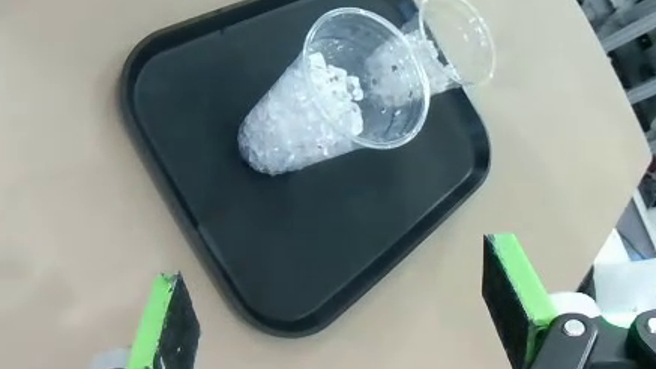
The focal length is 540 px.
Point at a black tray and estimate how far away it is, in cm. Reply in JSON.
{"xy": [293, 246], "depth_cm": 43.3}
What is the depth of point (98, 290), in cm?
34.2
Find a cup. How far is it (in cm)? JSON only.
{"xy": [356, 89], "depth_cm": 38.1}
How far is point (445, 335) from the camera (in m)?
0.491
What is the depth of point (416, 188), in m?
0.526
